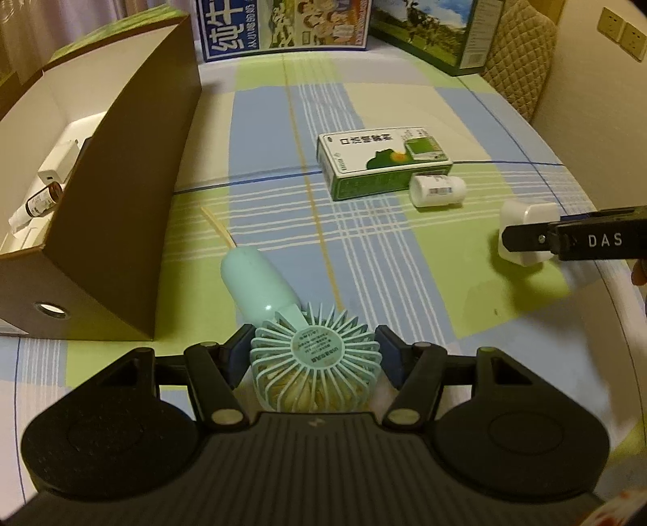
distance from the spot at pixel (282, 338) to the open brown box at (121, 182)? Use inches. Digits only.
=> 5.2
how far away is the open brown box at (121, 182) from the camera in this shot
Use inches. Digits only.
=> 5.9
The storage box at (121, 210) or the mint handheld fan at (313, 356): which one is farther away from the camera?
=> storage box
How far does the spot at pixel (282, 338) lie from the point of view of this shot? Use inches. Digits only.
=> 5.2
What depth does the camera see the spot at pixel (325, 339) at? Use inches. Digits only.
=> 5.2
